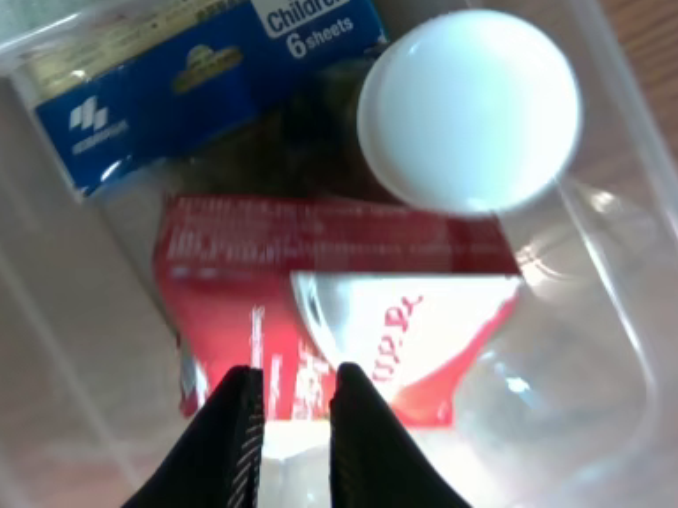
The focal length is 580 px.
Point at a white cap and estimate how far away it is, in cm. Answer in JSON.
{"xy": [468, 104], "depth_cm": 8.2}
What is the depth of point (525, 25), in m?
0.082
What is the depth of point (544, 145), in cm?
8.3
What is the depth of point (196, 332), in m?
0.141
